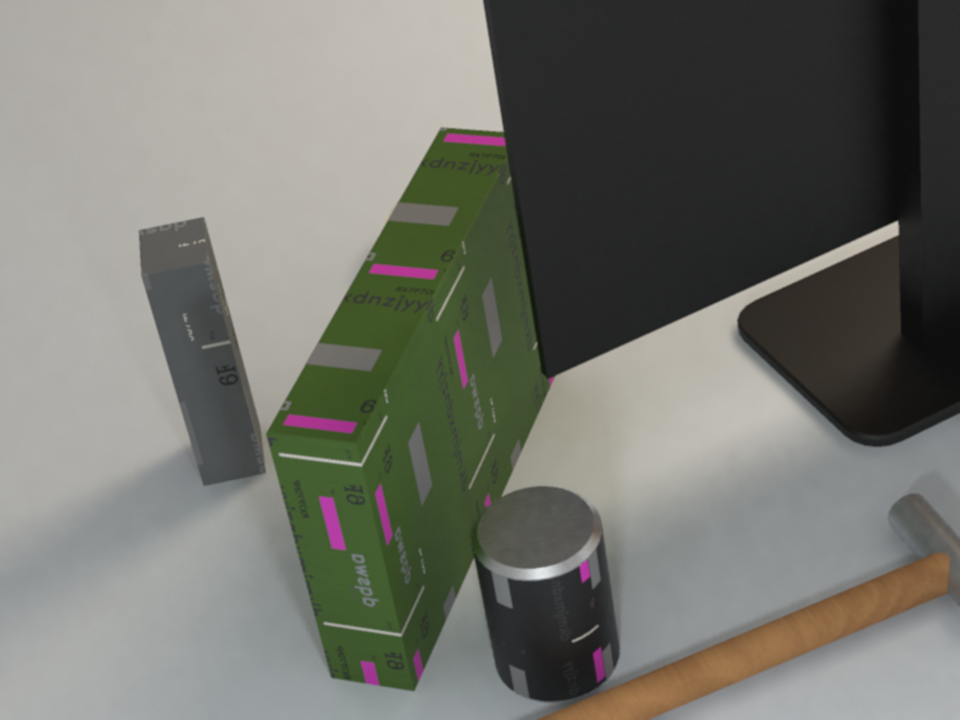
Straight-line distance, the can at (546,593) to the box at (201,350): 0.31 meters.
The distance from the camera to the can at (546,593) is 1.23 meters.
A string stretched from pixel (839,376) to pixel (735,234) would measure 0.15 meters.
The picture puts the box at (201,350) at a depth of 1.41 meters.
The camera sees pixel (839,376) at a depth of 1.46 meters.
